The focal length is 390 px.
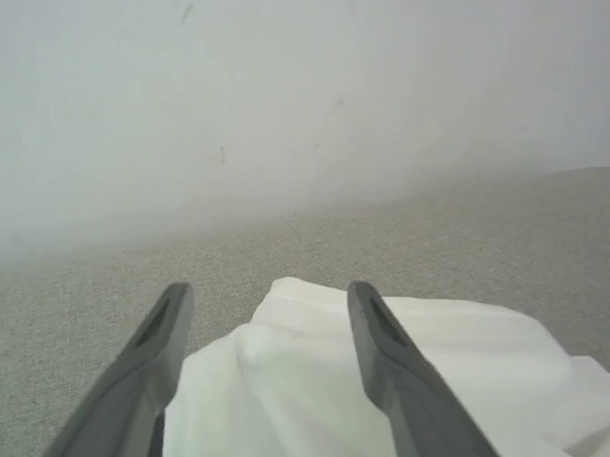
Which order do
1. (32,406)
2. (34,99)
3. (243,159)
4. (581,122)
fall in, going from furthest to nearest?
1. (581,122)
2. (243,159)
3. (34,99)
4. (32,406)

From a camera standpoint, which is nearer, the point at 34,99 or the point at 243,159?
the point at 34,99

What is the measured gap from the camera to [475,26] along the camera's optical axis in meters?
0.36

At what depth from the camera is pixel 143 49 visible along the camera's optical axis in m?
0.27

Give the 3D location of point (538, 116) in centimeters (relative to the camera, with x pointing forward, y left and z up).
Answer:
(49.0, -28.6, 13.7)

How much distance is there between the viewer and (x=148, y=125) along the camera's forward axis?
30.2cm

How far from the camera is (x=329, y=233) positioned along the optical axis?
29.3cm

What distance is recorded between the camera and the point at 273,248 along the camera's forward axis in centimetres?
27.4

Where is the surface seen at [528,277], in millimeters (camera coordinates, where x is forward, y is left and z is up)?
(272, -153, -34)

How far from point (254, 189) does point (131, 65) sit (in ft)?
0.52

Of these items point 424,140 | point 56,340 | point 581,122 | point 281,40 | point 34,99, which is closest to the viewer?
point 56,340

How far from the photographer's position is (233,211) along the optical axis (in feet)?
1.30

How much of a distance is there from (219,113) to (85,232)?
0.543 ft

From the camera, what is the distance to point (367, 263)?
0.888 ft

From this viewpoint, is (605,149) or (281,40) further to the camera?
(605,149)

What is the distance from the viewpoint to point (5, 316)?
209 millimetres

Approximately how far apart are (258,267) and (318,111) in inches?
6.75

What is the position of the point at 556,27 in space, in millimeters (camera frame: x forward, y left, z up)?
(406, -257, 205)

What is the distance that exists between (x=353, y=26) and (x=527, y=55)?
8.48 inches

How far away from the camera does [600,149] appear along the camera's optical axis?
1.960ft

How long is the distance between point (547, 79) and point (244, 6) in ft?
1.19

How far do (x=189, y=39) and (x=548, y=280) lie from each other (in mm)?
300

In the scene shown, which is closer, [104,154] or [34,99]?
[34,99]
